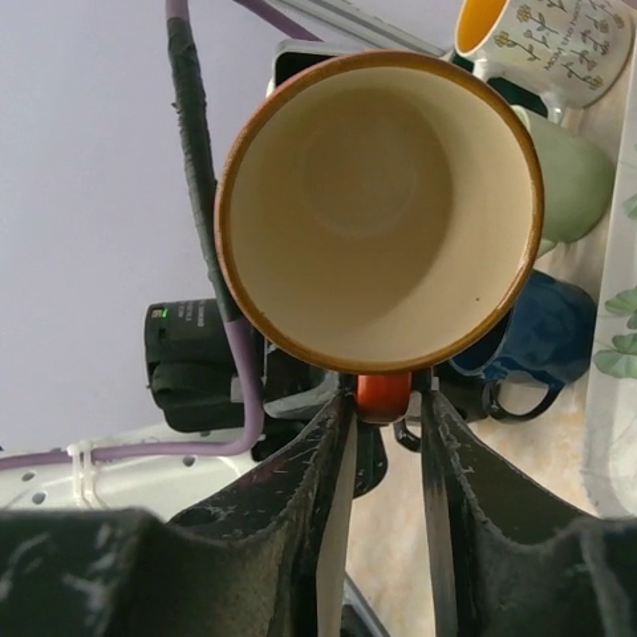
Question: Which would a tape measure from the camera show a smaller reading for, the green mug located at (577, 166) or the orange mug located at (381, 193)?
Answer: The orange mug

Question: Ranked by vertical place in the image, with rank 1 nearest the top edge, which of the navy mug located at (534, 351) or the white mug located at (550, 45) has the higher-numbered rank?
Answer: The navy mug

Question: Reading the image from right to left, which do you come to first, the orange mug located at (381, 193) or the navy mug located at (534, 351)?
Answer: The navy mug

Question: To approach the navy mug located at (534, 351), should a gripper at the image's centre head left or right in the picture?
Answer: Right

Question: If you crop this photo a little at a time from the top edge, which of the orange mug located at (381, 193) or the navy mug located at (534, 351) gets cut off first?
Answer: The orange mug

